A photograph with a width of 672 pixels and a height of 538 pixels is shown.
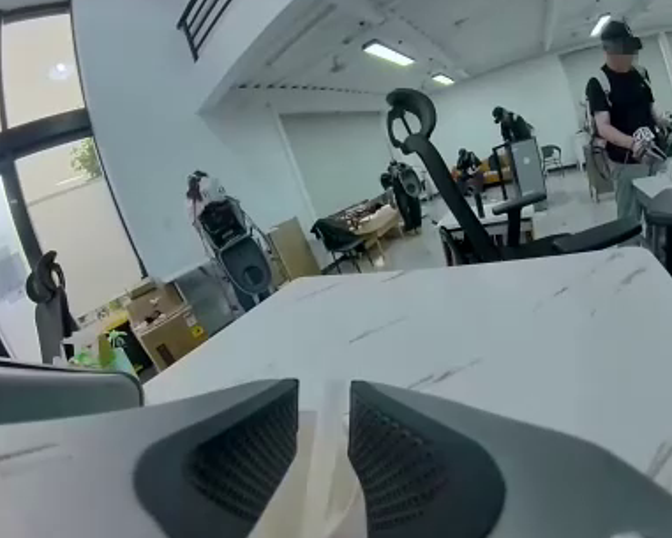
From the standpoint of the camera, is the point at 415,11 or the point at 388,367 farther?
the point at 415,11

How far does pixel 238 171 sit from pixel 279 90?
60.16 inches

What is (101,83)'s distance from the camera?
1.78 metres

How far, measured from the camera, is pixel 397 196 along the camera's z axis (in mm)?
3855

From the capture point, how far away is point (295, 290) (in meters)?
0.63

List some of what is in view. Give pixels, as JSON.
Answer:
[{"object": "cup", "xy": [307, 510]}]

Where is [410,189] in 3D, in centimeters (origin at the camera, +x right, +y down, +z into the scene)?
(110.6, -116.9, 376.9)

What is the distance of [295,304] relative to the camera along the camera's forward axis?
548 millimetres

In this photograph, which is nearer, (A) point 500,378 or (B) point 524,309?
(A) point 500,378

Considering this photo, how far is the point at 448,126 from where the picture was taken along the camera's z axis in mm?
4505

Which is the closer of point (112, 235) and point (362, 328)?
point (362, 328)

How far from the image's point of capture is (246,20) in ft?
5.24

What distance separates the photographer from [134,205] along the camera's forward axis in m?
2.18

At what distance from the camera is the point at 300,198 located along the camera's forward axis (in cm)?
364.2

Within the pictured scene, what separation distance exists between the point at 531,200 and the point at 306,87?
385.5 cm

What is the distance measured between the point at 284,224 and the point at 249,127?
4.468ft

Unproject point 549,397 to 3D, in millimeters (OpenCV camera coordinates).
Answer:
(173, 106, 174)

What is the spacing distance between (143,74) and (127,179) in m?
1.23
